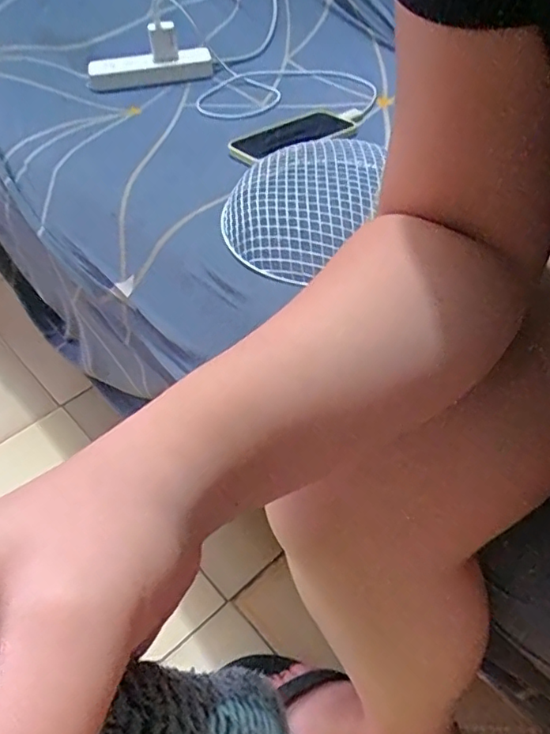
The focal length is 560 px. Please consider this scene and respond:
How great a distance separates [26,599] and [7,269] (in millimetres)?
853

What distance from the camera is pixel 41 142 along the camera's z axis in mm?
704

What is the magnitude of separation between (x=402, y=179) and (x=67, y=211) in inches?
19.68

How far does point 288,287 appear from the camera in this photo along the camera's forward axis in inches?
18.98

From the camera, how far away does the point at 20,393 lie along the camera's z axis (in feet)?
3.533

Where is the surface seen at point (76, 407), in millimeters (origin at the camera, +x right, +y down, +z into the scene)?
(-345, 71, 968)

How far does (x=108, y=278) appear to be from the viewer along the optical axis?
678 millimetres

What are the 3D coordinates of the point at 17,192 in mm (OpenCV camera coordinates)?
(-326, -221, 706)

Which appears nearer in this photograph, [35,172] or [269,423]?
[269,423]

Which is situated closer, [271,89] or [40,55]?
[271,89]

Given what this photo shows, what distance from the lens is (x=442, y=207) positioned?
302mm

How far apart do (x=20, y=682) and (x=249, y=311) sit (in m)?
0.395

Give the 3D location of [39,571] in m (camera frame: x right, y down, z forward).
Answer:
(-0.050, 0.043, 0.117)

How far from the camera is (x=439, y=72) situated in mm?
276

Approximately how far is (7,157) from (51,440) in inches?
18.01

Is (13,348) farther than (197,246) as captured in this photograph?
Yes

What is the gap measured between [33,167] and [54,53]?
0.311 metres

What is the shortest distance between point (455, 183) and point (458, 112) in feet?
0.114

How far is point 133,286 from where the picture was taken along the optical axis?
55.5 centimetres

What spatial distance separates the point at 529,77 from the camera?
0.275 m

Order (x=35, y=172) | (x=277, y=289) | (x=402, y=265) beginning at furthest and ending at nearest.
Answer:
(x=35, y=172) → (x=277, y=289) → (x=402, y=265)

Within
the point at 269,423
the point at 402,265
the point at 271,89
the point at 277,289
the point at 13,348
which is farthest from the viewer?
the point at 13,348

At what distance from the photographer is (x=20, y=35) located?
2.835ft
